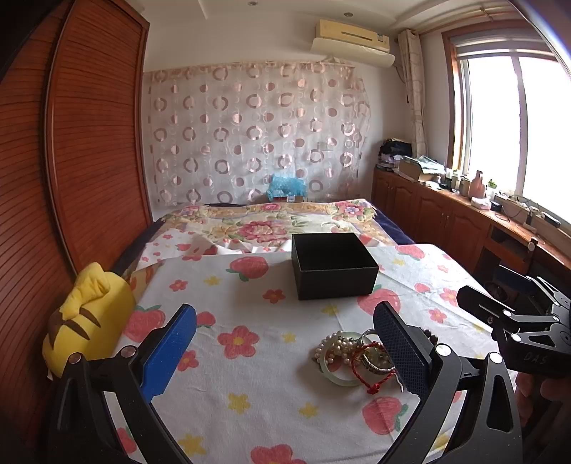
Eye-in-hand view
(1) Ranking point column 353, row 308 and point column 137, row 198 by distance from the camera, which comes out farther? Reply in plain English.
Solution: That's point column 137, row 198.
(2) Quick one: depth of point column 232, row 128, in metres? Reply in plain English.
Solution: I'd say 1.868 m.
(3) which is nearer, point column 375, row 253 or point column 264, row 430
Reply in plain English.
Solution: That would be point column 264, row 430.
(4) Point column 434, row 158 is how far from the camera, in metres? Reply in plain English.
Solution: Somewhere near 1.709 m.
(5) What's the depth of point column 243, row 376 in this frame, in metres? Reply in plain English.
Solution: Depth: 0.220 m.
